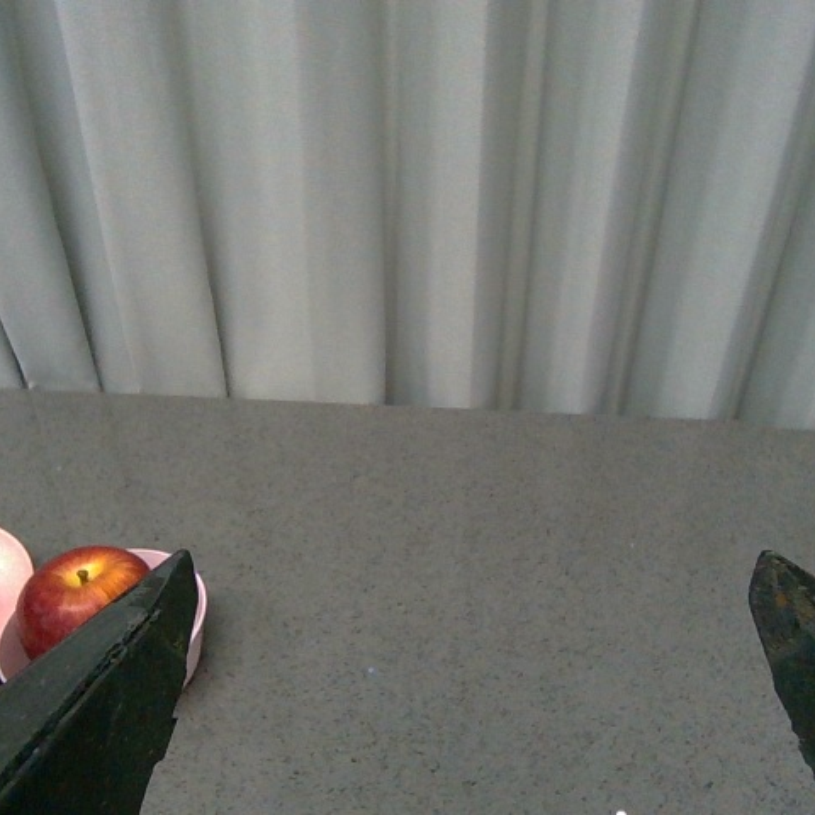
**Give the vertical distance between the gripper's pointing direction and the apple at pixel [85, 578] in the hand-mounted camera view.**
Down: 7.7 inches.

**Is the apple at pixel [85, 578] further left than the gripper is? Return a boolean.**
True

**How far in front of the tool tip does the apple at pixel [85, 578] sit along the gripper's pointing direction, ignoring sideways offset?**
7.9 inches.

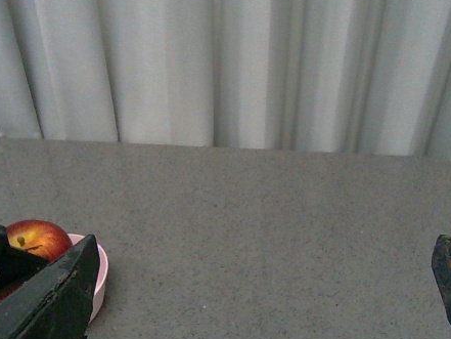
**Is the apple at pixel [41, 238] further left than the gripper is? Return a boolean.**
True

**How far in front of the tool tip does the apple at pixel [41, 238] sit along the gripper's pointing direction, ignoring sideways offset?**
8.5 inches.

